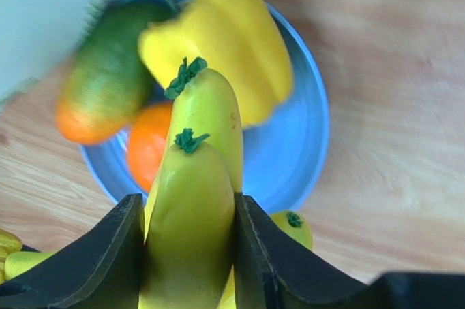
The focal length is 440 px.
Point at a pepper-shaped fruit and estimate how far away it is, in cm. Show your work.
Location: (222, 29)
Edges: (185, 5), (266, 120)
Size in the image = sqrt((266 - 185)^2 + (120 - 5)^2) = 141 px
Actual size ≈ 8.5 cm
Depth = focal length * actual size / size in the image = 440 * 8.5 / 141 = 26.5 cm
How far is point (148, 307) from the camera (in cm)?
12.7
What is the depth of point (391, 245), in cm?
32.2
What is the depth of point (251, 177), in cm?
34.0
